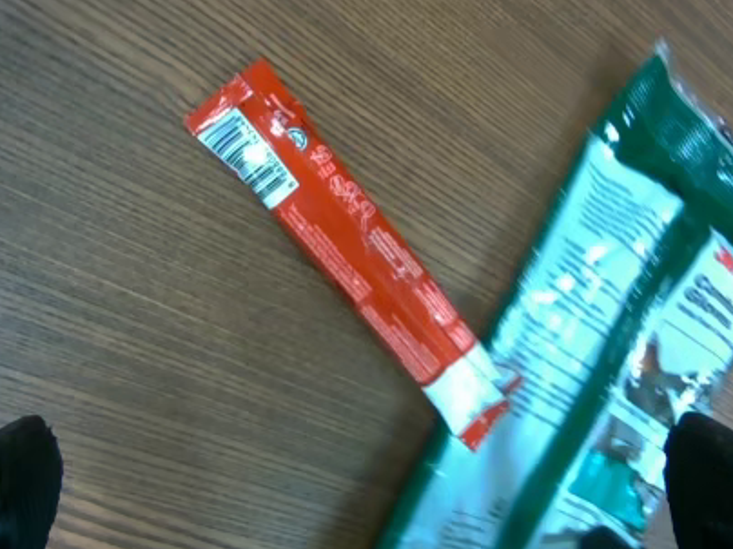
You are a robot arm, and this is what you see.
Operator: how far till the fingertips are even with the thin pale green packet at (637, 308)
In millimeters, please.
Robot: 148 mm
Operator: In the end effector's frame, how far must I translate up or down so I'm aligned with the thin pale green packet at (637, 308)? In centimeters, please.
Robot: down 6.8 cm
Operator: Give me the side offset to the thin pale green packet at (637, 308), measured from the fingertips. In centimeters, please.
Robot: right 11.9 cm
